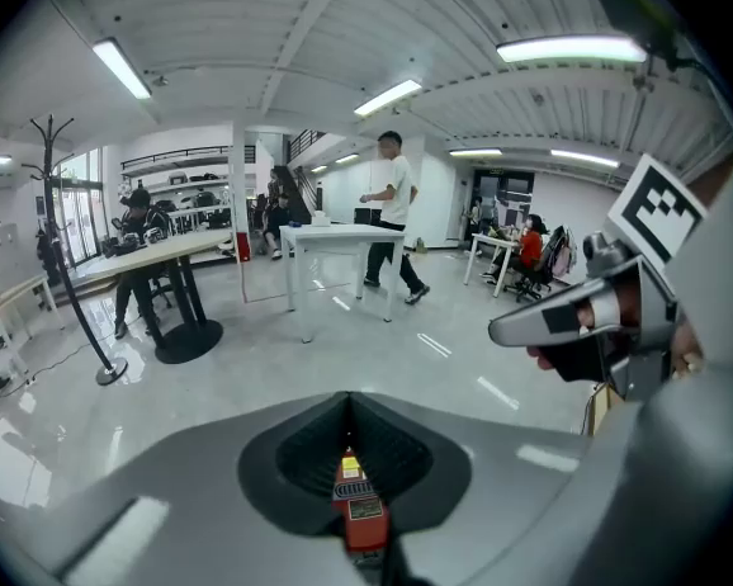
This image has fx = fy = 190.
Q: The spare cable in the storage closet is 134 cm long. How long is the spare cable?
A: The spare cable is 134 cm long.
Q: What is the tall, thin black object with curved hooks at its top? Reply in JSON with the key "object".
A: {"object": "coat rack"}
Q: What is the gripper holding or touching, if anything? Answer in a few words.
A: A red device with a yellow label.
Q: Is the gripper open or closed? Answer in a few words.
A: Mostly closed, around an object.
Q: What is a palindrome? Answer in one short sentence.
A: A palindrome is a word or phrase that reads the same forwards and backwards.
Q: Report the point-to-point distance between the point at (454, 240) and the white table seen at (344, 239). Measure in centimeters.
A: approx. 509 cm
